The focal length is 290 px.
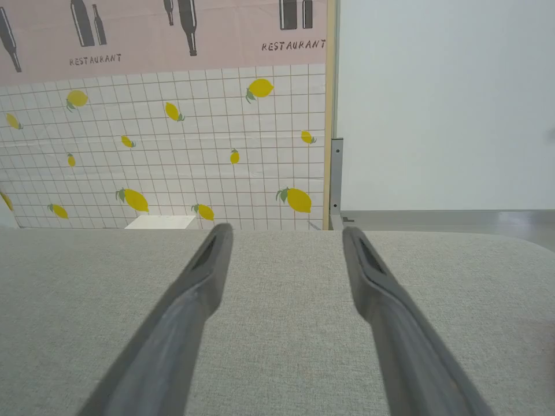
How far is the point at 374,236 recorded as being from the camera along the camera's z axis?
44.5 centimetres

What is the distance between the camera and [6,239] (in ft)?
1.621

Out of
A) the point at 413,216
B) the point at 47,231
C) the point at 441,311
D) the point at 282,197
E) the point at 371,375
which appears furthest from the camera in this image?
the point at 413,216

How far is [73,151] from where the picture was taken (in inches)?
39.12

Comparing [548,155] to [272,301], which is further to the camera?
[548,155]

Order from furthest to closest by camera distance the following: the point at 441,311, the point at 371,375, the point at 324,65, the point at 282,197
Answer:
the point at 282,197, the point at 324,65, the point at 441,311, the point at 371,375

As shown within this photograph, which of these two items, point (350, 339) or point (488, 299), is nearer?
point (350, 339)

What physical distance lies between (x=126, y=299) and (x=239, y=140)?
672mm

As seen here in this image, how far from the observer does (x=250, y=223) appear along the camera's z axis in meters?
1.030

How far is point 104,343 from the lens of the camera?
26.7 cm

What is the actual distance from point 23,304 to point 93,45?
83.4cm

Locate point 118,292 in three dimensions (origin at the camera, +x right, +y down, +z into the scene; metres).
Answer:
(-0.187, 0.099, 0.334)

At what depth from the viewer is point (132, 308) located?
0.308 metres

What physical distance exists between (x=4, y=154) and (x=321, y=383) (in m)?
1.370

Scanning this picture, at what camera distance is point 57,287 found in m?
0.346

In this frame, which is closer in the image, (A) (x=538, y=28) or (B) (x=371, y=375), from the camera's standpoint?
(B) (x=371, y=375)

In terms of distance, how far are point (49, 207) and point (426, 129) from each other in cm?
145.8

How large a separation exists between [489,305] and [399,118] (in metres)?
0.833

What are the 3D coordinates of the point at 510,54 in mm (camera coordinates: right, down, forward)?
(732, -482, 864)

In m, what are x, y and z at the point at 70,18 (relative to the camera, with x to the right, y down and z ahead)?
(-0.611, -0.561, 0.808)

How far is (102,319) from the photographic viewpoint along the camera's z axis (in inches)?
11.58

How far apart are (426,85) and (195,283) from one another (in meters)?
1.086

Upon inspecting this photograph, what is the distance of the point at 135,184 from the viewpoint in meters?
1.021
